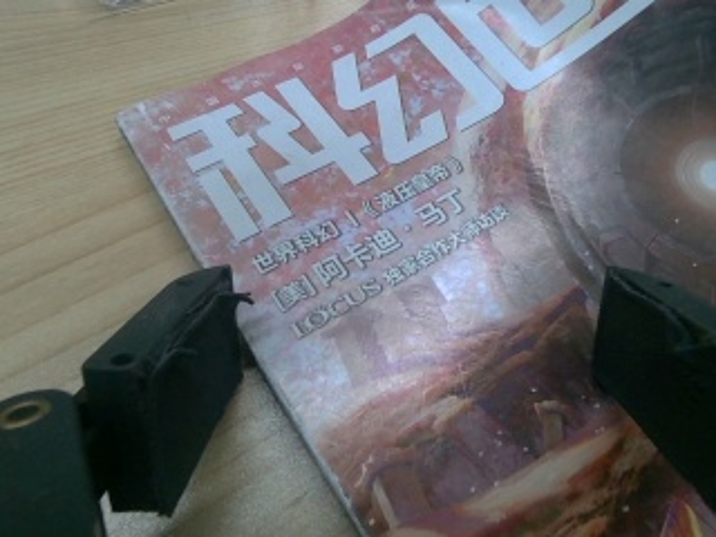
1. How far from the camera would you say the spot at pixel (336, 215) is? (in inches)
5
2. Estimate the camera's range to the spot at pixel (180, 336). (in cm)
7
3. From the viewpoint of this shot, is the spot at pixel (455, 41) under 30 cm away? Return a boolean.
True
